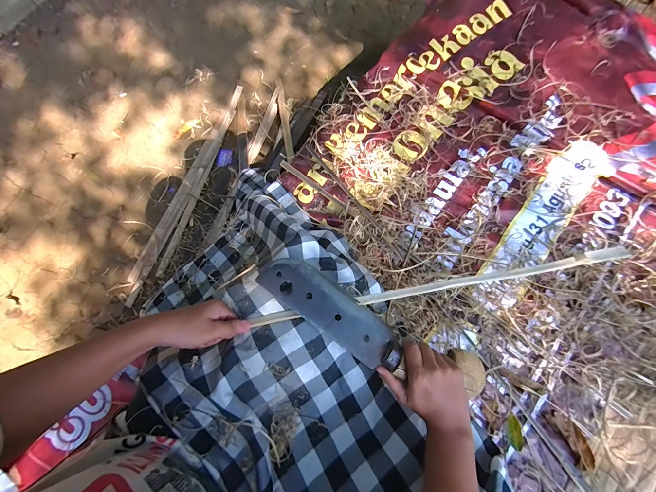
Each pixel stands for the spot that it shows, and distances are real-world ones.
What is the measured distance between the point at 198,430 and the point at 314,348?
0.611 ft

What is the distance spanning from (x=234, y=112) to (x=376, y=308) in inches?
42.00

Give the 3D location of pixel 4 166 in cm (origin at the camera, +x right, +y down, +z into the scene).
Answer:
(-143.9, -35.4, 122.8)

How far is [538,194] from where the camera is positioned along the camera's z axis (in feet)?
2.109

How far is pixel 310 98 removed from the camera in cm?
122.6

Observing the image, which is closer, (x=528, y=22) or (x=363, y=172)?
(x=363, y=172)

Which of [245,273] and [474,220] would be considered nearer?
[245,273]

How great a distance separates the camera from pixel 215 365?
0.401 meters

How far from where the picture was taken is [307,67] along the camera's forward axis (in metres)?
1.250

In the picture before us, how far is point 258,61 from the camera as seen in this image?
125.7cm

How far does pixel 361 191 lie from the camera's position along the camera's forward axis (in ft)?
2.161

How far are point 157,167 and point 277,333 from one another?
111.3cm

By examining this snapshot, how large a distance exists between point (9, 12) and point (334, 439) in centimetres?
216.7

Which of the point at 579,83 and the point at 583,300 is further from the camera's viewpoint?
the point at 579,83

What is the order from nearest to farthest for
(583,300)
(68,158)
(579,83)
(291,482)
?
1. (291,482)
2. (583,300)
3. (579,83)
4. (68,158)

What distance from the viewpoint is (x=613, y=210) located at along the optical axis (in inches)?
24.98

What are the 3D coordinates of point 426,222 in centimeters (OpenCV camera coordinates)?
(22.6, -5.3, 63.6)

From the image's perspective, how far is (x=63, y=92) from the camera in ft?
4.059

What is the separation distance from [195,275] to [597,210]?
92.2 cm

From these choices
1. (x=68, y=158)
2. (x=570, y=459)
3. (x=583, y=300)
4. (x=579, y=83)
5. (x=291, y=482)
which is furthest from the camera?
(x=68, y=158)

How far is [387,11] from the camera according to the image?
4.357ft

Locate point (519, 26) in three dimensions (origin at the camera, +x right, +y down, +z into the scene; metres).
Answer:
(0.520, -0.598, 0.750)

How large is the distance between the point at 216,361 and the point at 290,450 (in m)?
0.171
